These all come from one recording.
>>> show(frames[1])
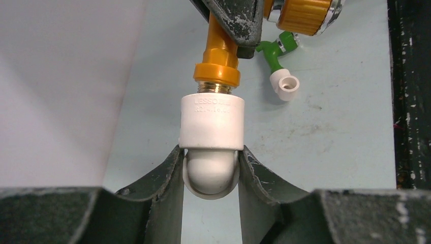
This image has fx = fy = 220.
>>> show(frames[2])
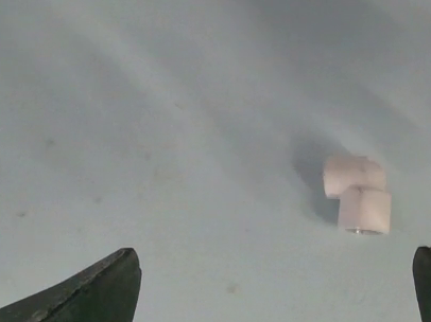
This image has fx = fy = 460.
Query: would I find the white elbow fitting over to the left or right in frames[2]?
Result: right
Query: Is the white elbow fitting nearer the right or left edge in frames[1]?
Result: right
